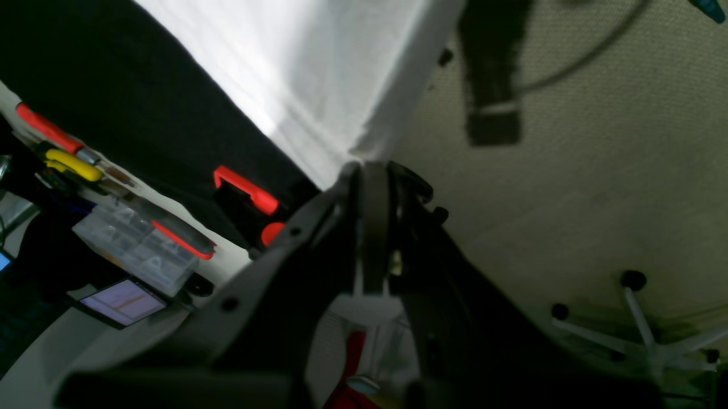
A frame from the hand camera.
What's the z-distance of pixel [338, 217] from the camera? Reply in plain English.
The distance between the lens and pixel [338, 217] is 3.6 inches.
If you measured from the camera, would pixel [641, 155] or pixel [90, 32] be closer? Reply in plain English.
In this photo, of pixel [641, 155] and pixel [90, 32], the one closer to the camera is pixel [90, 32].
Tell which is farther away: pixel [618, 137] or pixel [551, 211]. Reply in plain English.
In terms of distance to the camera, between pixel [618, 137] and pixel [551, 211] the larger belongs to pixel [551, 211].
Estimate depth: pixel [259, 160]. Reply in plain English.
Looking through the camera, pixel [259, 160] is about 8.3 inches away.
